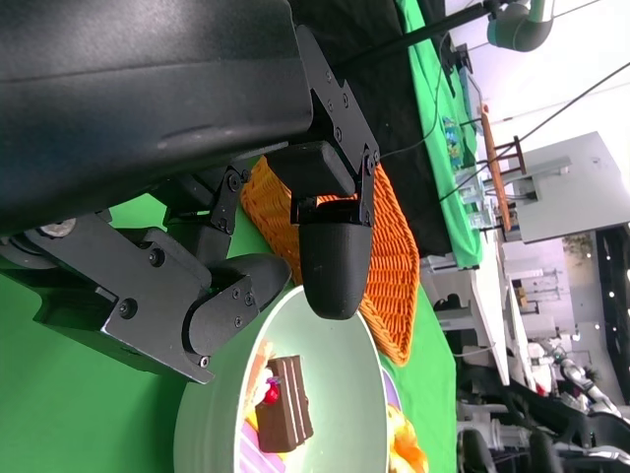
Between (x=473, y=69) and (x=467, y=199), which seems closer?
(x=467, y=199)

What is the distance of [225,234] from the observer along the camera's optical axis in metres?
0.130

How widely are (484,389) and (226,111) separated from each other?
2.173m

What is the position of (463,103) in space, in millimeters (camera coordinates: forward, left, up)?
(1410, -520, 492)

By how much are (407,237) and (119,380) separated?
0.410 metres

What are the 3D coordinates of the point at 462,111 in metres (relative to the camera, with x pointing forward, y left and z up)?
(1.341, -0.491, 0.440)

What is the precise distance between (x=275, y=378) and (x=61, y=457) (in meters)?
0.132

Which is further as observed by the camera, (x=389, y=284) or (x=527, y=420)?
(x=527, y=420)

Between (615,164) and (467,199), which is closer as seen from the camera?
(467,199)

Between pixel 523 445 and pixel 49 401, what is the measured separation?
2840mm

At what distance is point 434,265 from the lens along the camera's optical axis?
115.7cm

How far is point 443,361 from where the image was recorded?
867mm

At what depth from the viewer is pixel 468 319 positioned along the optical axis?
4.595 ft

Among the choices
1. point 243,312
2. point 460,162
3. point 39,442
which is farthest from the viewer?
point 460,162

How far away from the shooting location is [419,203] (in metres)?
1.032

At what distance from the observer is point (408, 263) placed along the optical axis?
21.88 inches

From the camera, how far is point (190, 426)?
0.694ft

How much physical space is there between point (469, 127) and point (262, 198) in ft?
3.917

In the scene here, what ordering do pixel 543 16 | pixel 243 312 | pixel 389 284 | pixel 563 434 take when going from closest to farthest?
pixel 243 312, pixel 389 284, pixel 543 16, pixel 563 434

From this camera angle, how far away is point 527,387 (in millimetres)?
1769

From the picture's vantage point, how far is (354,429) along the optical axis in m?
0.351

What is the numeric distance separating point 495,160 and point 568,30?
1.065 metres

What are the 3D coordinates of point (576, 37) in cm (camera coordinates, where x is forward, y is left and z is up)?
(170.1, -114.0, 89.4)
